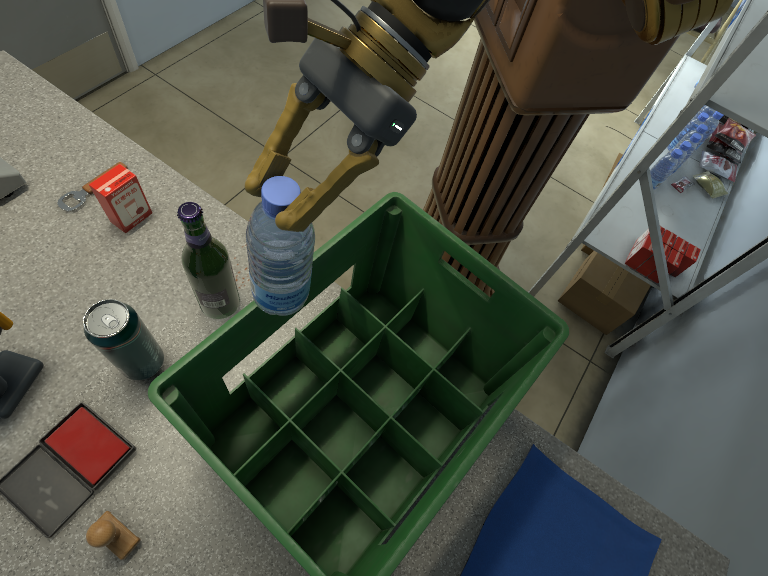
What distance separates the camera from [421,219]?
653mm

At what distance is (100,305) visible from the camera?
636 mm

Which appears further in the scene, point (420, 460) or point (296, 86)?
point (420, 460)

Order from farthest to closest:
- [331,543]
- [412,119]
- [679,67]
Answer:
[679,67]
[331,543]
[412,119]

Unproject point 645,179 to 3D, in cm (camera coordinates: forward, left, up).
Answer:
(134.6, -73.4, 30.5)

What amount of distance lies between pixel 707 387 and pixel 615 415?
0.45 meters

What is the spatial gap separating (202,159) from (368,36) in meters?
2.02

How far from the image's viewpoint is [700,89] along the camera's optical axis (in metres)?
1.14

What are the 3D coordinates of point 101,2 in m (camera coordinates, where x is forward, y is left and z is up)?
(2.033, 1.199, 1.212)

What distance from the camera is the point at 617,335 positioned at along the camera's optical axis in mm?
2000

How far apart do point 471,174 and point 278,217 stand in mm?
808

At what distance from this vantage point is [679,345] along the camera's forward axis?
4.981 ft

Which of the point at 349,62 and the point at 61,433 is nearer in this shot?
the point at 349,62

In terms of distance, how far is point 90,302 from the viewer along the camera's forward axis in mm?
802

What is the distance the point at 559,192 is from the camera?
92.59 inches

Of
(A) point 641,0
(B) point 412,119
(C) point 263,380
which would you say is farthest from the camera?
(C) point 263,380

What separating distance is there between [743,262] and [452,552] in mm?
1199

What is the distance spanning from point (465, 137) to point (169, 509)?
932 millimetres

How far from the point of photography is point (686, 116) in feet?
3.82

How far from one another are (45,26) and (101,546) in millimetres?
2137

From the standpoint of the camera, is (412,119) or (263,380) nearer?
(412,119)

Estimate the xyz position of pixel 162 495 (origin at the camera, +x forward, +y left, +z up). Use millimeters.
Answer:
(681, 315, -295)

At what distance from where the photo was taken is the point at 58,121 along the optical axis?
3.203 feet
